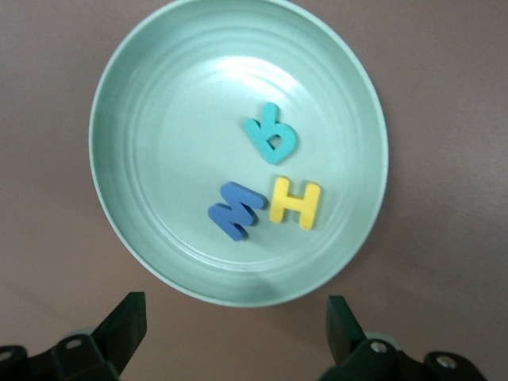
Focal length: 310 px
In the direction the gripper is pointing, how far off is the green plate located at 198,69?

Approx. 5.6 centimeters

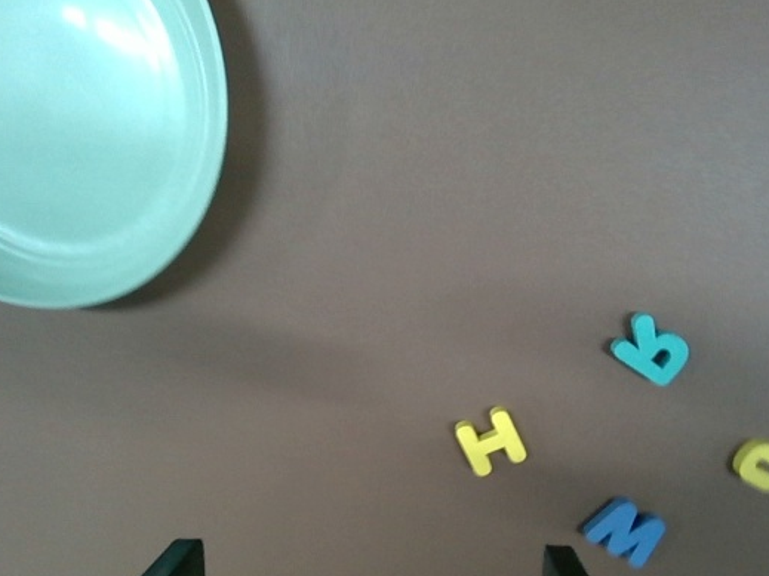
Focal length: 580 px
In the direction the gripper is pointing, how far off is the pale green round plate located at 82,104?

Approx. 12.3 centimeters

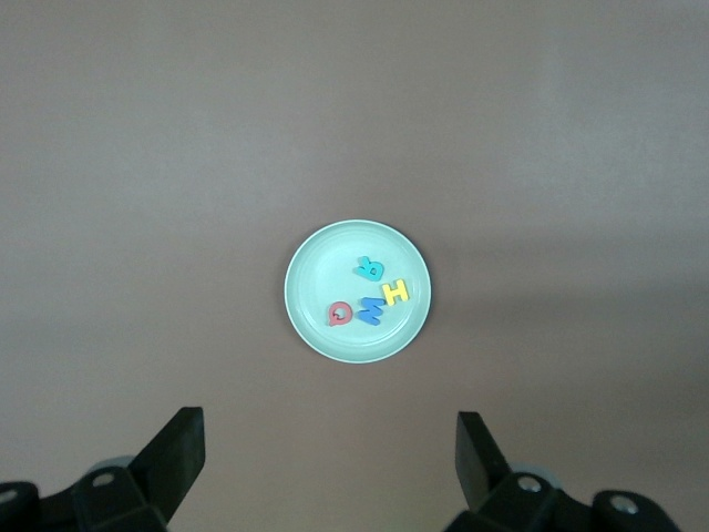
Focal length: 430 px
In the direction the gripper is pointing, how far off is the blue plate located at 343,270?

Approx. 44.2 centimeters

